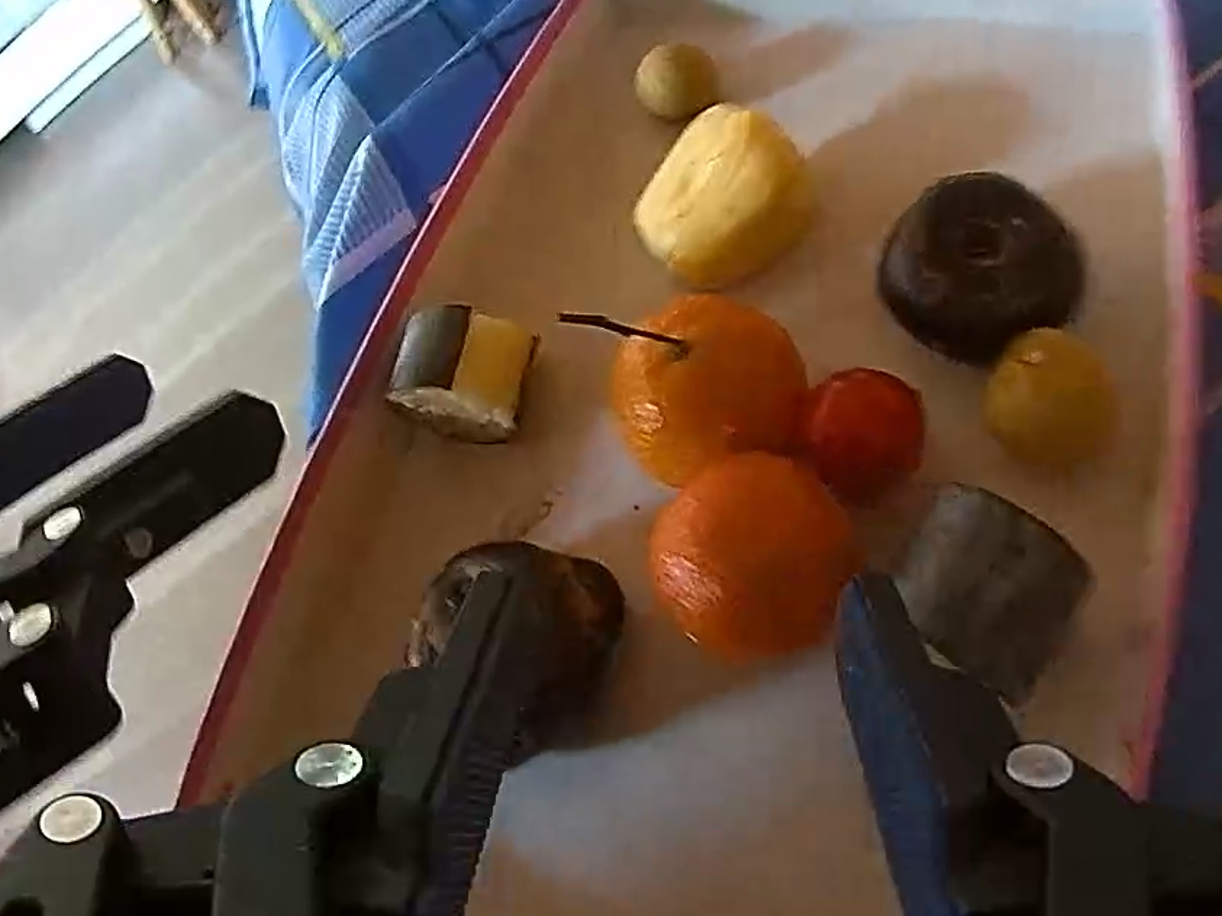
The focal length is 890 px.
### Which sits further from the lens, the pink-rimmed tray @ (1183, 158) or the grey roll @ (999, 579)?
I think the pink-rimmed tray.

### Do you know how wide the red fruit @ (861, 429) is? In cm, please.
2.4 cm, roughly.

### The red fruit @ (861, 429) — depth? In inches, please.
Roughly 6.7 in from the viewpoint.

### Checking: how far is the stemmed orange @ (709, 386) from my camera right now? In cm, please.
That's 17.3 cm.

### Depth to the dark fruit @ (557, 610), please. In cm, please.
Somewhere near 16.7 cm.

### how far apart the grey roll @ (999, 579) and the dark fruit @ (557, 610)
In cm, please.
Estimated: 8.3 cm.

